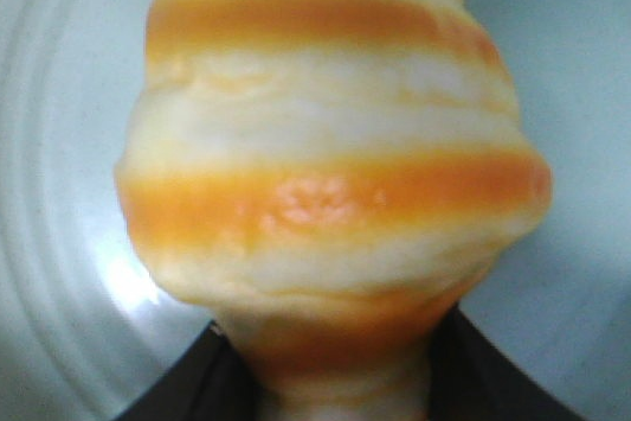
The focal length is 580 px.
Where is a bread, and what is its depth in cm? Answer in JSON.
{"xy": [327, 170], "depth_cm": 7.8}
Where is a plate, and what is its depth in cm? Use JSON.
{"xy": [593, 7], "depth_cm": 13.5}
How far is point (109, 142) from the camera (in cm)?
13.5
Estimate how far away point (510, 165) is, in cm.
9.1
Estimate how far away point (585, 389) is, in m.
0.137
